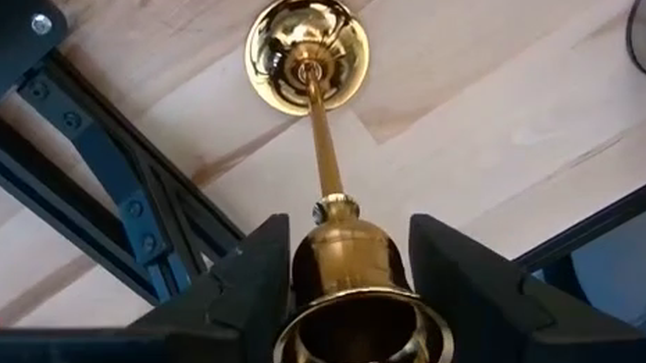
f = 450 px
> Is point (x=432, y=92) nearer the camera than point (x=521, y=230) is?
yes
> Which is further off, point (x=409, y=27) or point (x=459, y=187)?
Probably point (x=459, y=187).
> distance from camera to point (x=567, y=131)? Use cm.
Approximately 28.7 centimeters.
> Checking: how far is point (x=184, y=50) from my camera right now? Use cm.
Point (x=184, y=50) sits about 23.6 centimeters away.
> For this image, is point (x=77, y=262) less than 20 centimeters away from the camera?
no
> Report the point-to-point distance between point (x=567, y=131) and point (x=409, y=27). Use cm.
I get 12.7 centimeters.
